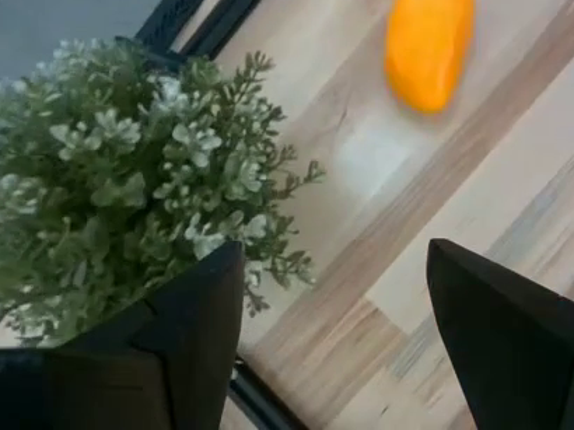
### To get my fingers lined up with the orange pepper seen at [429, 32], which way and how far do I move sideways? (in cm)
8.1 cm to the right

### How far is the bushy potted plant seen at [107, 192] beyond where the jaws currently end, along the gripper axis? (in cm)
7.2 cm

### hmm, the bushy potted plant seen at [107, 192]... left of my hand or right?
Left

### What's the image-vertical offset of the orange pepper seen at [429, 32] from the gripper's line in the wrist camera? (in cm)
4.6 cm up

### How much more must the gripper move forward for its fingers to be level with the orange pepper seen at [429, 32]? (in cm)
22.5 cm

